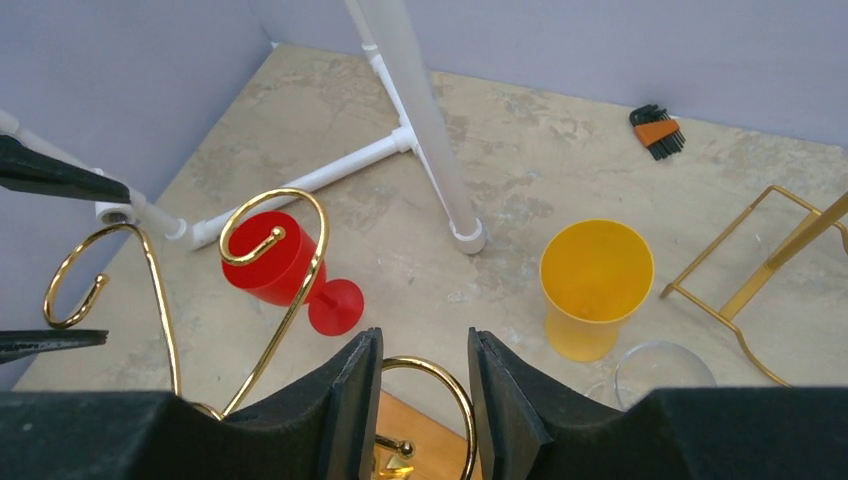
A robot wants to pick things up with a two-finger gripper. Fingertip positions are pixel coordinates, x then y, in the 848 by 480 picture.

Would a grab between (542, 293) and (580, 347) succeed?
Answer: No

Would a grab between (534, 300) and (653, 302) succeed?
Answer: Yes

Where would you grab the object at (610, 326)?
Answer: [[537, 287], [639, 316]]

